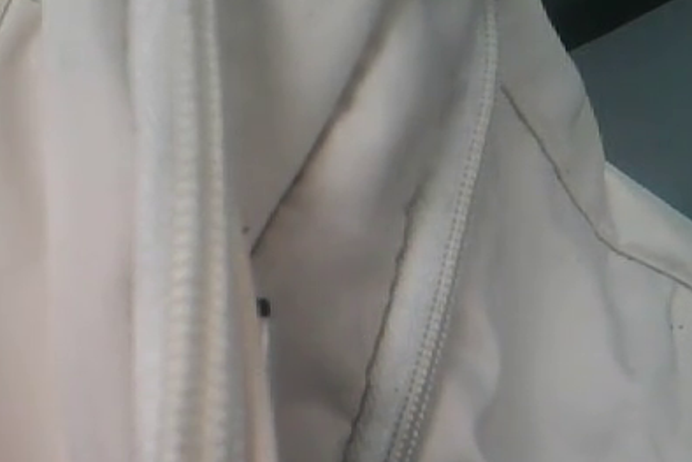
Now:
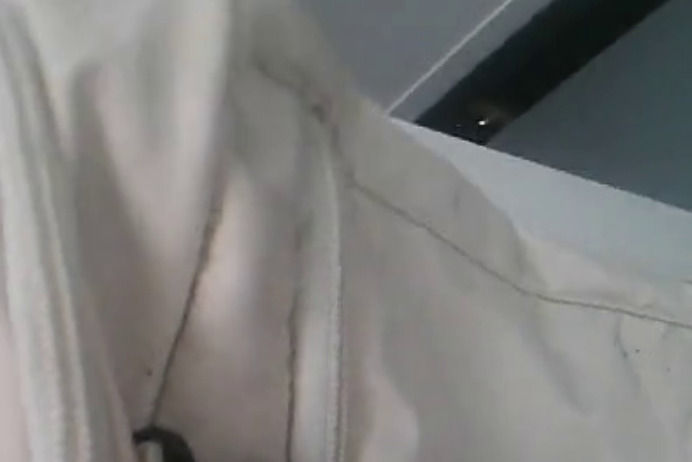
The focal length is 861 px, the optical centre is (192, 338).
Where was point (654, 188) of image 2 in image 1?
hidden
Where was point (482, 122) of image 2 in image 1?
hidden
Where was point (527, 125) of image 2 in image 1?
hidden
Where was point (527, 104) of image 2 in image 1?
hidden
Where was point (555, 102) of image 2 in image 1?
hidden
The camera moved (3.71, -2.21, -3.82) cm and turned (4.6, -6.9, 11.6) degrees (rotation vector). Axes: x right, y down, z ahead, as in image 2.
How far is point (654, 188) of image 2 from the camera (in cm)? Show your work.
Same point in image 1: hidden, so can't triangulate
Depth ≈ 130.4 cm
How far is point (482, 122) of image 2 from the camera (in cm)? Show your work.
Same point in image 1: hidden, so can't triangulate
Depth ≈ 122.1 cm
